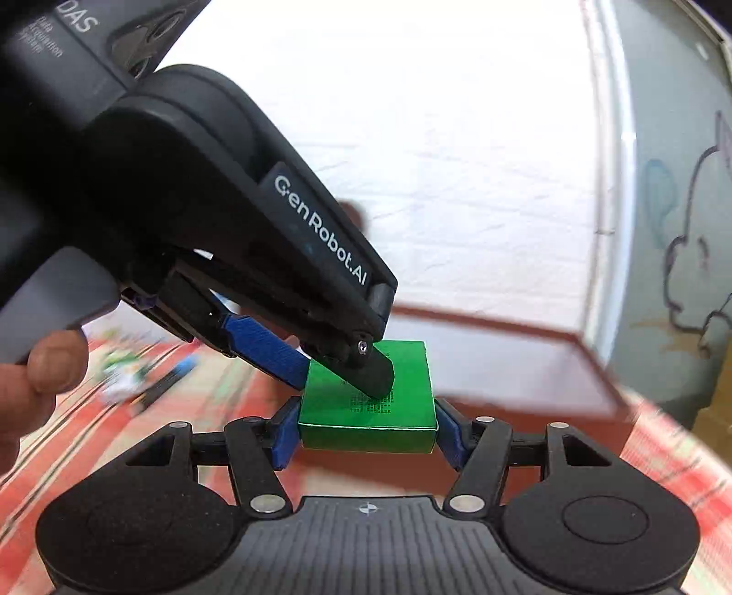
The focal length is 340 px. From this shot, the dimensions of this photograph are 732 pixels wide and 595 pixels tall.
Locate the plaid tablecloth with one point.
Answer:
(664,462)

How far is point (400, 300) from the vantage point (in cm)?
58.1

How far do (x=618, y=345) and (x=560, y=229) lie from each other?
1.042 feet

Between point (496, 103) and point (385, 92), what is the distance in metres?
0.207

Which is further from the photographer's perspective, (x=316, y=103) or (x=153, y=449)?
(x=316, y=103)

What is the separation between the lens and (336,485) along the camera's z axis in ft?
0.830

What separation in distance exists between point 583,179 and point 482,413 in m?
0.602

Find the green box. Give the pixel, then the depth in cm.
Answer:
(366,412), 12.1 cm

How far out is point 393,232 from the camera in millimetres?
549

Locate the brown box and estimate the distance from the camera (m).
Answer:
(503, 362), 0.379 m

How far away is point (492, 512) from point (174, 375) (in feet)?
1.392

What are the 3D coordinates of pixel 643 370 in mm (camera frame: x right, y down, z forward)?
(712, 126, 671)

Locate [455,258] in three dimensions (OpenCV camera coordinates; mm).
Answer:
(147, -112, 572)

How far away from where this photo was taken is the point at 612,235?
1.845 ft

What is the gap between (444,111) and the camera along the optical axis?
49.8 cm

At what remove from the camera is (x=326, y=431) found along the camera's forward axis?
116 mm

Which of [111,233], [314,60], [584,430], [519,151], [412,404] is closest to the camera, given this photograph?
[111,233]

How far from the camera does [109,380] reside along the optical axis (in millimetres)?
350

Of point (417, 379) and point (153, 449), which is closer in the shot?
point (153, 449)

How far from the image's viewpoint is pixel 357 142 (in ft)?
1.647
